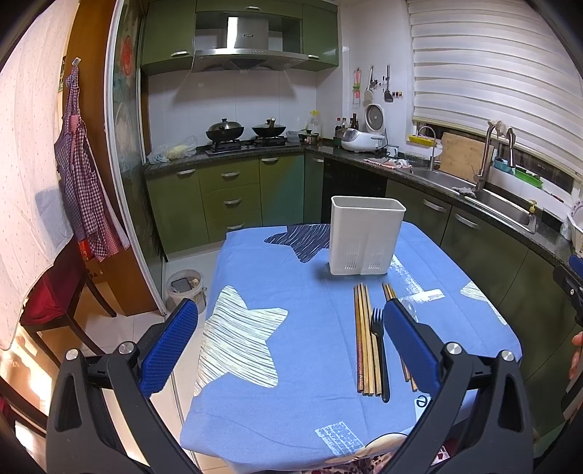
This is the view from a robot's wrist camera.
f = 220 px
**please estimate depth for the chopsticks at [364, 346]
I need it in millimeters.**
310 millimeters

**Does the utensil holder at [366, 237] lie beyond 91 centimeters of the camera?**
no

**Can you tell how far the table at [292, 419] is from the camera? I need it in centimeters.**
21.5 centimeters

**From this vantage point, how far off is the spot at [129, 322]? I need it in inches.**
43.8 inches

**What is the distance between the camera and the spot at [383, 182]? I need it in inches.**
44.1 inches

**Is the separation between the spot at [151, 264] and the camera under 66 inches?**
yes

